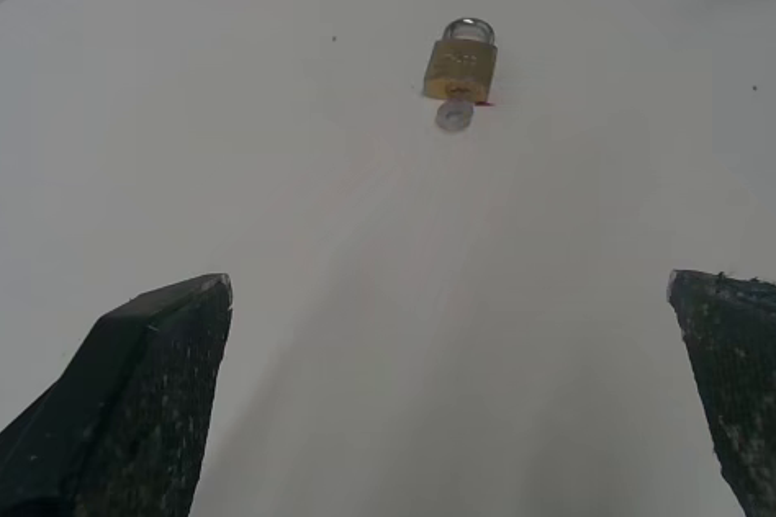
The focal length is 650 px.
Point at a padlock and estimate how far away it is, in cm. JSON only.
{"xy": [460, 67], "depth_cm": 22.6}
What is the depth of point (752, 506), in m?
0.08
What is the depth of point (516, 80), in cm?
23.0
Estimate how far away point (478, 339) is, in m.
0.17
